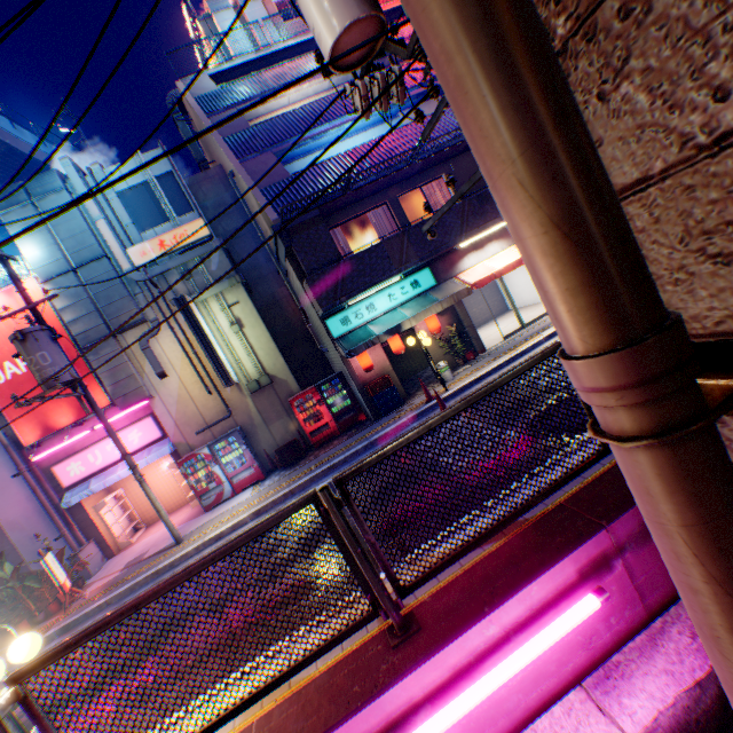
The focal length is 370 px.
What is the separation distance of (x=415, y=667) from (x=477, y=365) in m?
11.6

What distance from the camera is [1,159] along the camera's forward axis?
82.5ft

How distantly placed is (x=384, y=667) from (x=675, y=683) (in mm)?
1898

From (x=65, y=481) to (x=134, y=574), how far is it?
524 centimetres

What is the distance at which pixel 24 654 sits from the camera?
4027 millimetres

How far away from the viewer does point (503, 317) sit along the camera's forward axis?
66.0 ft

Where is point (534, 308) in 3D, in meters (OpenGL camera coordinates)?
(8.30, 2.86, -18.12)

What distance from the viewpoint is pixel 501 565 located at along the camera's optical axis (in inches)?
116

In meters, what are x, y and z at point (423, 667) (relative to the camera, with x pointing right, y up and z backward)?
(0.39, -2.07, -2.53)

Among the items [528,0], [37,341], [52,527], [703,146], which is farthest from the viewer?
[52,527]

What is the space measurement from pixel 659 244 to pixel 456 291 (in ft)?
41.6

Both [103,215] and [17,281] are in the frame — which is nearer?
[17,281]

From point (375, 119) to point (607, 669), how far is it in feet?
57.7

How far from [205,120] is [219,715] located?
18.1 metres

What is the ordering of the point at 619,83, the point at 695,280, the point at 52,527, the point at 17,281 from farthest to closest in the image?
the point at 52,527, the point at 17,281, the point at 695,280, the point at 619,83

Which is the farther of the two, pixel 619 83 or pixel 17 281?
pixel 17 281

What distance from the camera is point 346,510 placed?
8180mm

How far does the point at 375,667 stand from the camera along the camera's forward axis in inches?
105

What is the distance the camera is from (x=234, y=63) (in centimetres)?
1714

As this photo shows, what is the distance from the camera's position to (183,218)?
537 inches

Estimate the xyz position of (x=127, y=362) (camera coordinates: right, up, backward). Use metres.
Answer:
(-8.37, 0.14, -12.85)

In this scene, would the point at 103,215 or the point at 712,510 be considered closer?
the point at 712,510

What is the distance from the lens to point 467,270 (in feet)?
45.6
